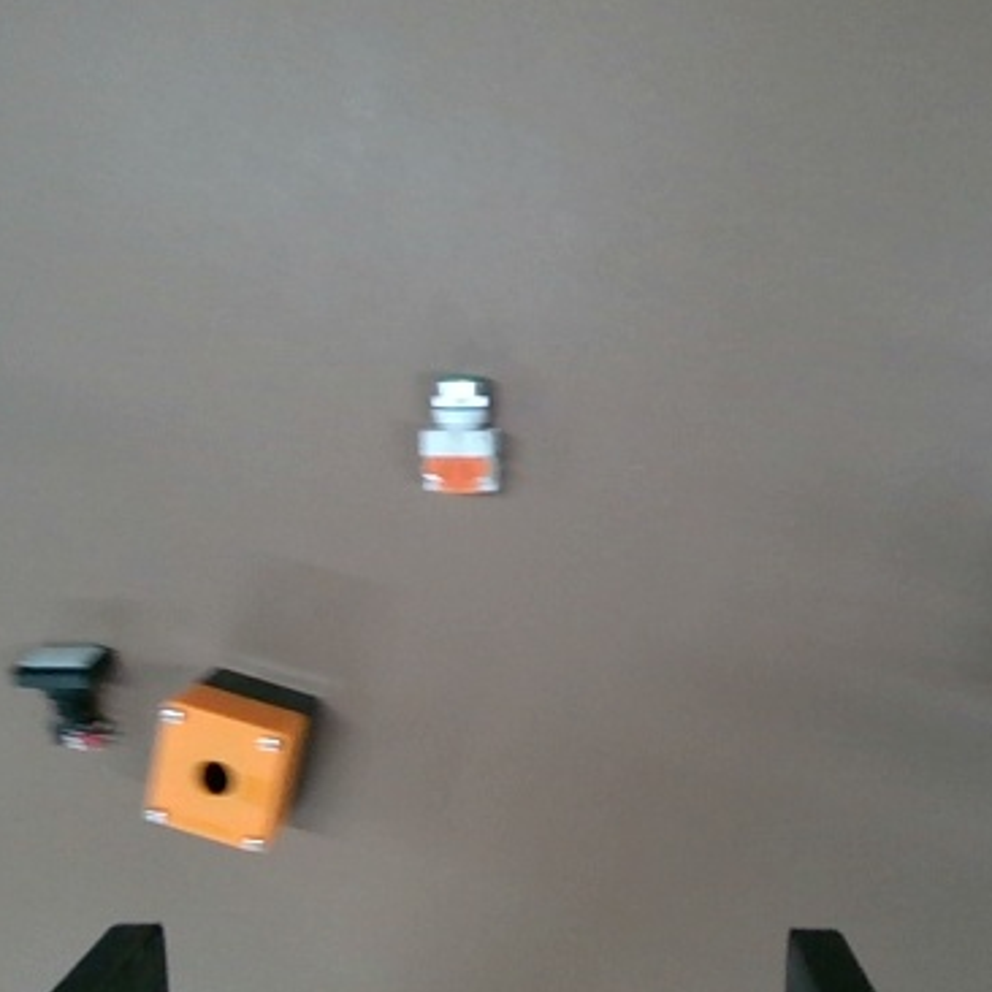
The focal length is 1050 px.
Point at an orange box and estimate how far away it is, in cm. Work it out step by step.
Position in the image: (237, 735)
Endpoints: (207, 836), (247, 676)
Size in the image = √((247 - 207)² + (836 - 676)²) = 165 px
True size ≈ 9.8 cm
Distance from the camera = focal length × true size / size in the image = 1050 × 9.8 / 165 = 62.4 cm
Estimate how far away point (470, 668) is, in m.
0.629
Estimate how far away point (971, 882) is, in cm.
62.3
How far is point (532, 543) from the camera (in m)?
0.606
